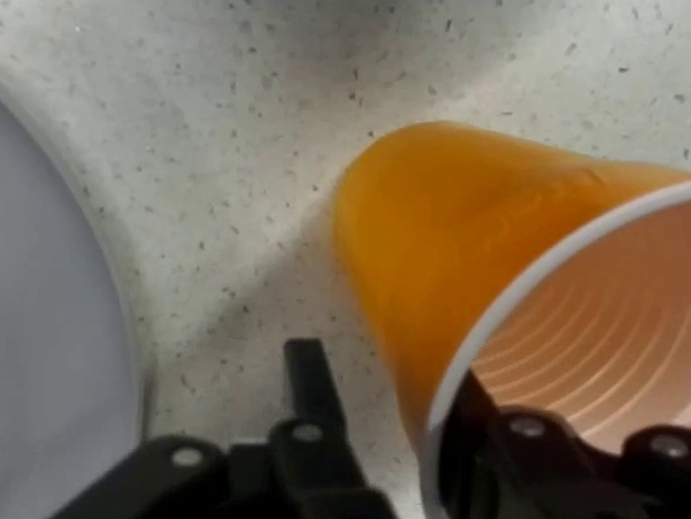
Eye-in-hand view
camera range to the point at (92,272):
22.4 cm
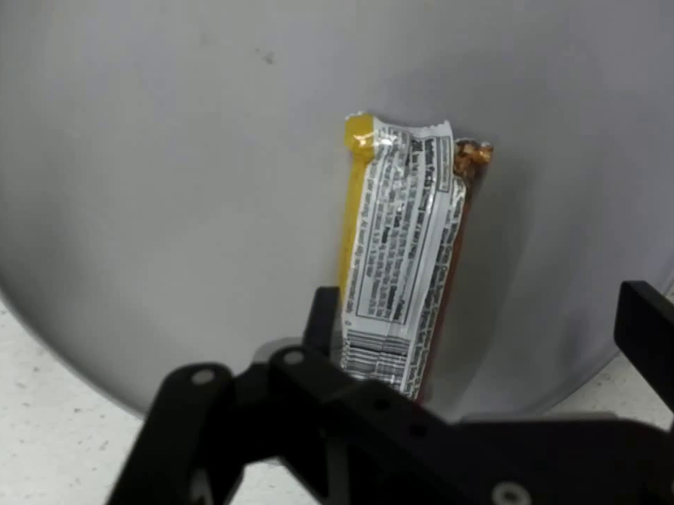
camera range to the point at (381,158):
16.5 cm
